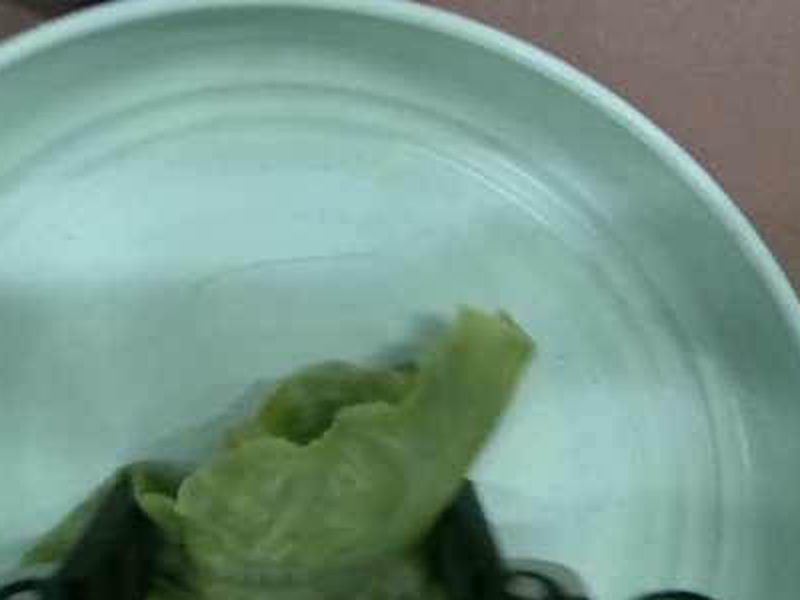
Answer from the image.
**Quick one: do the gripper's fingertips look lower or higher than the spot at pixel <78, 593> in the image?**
Higher

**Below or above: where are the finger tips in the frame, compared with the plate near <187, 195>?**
Below

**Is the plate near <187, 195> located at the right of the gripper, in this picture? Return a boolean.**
False

